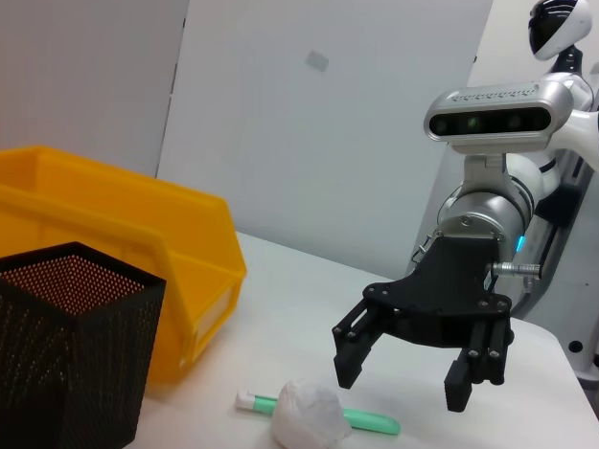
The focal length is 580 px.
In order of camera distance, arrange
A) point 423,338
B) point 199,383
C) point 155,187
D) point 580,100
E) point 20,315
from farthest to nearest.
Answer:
1. point 580,100
2. point 155,187
3. point 199,383
4. point 423,338
5. point 20,315

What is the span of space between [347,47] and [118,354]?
1.947 ft

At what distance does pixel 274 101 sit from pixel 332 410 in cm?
53.5

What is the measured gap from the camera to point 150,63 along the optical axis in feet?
2.508

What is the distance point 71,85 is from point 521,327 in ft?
2.035

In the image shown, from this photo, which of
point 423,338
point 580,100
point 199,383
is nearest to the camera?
point 423,338

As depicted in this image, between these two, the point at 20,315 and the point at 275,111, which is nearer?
the point at 20,315

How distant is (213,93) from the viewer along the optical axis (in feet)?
2.739

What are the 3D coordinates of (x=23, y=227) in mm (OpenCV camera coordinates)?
(-189, 2, 402)

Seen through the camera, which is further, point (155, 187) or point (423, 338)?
point (155, 187)

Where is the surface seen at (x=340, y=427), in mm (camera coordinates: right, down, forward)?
(27, 135, 390)

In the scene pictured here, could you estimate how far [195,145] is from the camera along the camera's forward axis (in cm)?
85.6

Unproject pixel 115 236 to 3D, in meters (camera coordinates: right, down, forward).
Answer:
(-0.122, 0.008, 0.387)

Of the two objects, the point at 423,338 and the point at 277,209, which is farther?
the point at 277,209

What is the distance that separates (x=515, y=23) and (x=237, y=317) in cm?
222.1

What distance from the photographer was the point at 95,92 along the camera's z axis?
68.5 cm

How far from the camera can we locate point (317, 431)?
0.380 meters

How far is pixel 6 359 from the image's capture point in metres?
0.299

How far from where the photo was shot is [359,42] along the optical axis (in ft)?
2.600

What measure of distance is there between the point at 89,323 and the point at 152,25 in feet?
1.809

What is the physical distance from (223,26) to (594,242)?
1.530m

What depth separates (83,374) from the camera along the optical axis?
11.63 inches

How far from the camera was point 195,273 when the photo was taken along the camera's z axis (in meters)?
0.515
